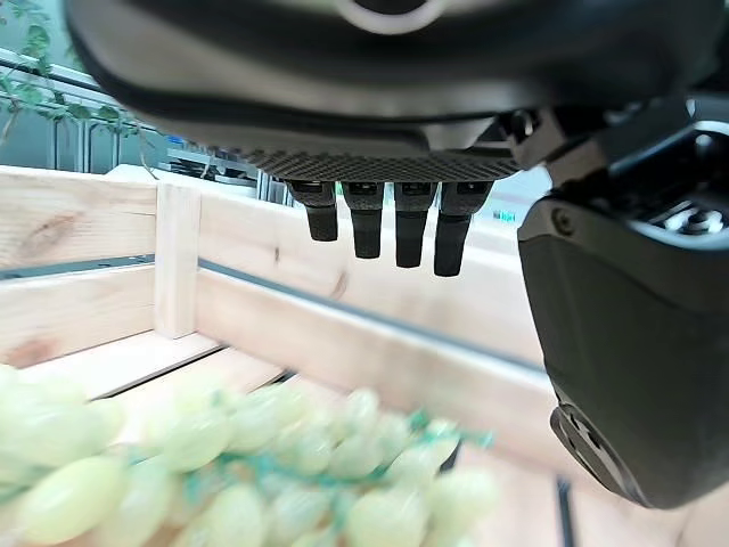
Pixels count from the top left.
From where this photo was taken, how far away is the surface at (100,260), in cm?
=> 27.4
Give the range difference of the surface at (207,339) relative to the surface at (250,380). Answer in cm.
=> 5.2
In this photo, does the surface at (292,236) lie less than 13cm from the point the shot was taken from? (Y/N)
=> N
I'd like the distance from the camera to the surface at (246,304). Answer in cm.
=> 31.1
What's the range from the camera to the surface at (305,233), in cm?
=> 27.9
Estimate the camera's range to the surface at (79,47). Answer in cm.
=> 4.5
Checking: how far is the surface at (250,380) from the surface at (292,236), in cm?
=> 12.1
